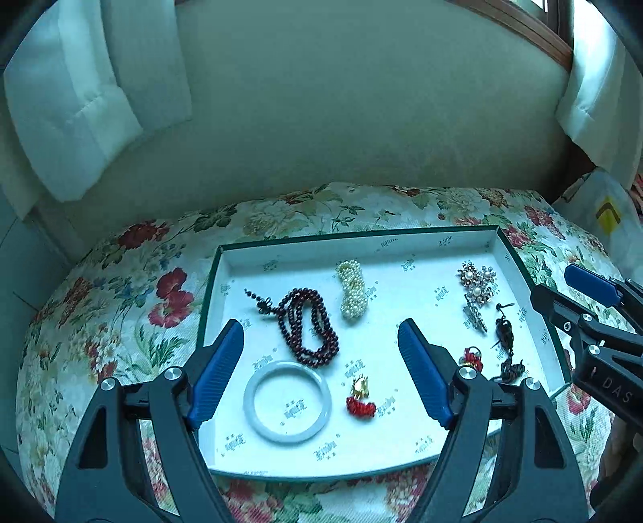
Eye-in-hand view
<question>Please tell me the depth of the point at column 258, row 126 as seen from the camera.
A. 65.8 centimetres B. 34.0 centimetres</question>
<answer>B</answer>
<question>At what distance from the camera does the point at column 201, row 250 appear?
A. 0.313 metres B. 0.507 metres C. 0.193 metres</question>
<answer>A</answer>
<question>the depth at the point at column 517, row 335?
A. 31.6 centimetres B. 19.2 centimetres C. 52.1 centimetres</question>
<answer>B</answer>
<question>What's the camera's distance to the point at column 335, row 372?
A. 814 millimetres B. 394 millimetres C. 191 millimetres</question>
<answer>C</answer>
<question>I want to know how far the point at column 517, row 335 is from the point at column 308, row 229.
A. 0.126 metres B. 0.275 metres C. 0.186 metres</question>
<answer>B</answer>
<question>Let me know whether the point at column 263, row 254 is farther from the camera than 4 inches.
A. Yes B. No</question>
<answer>A</answer>
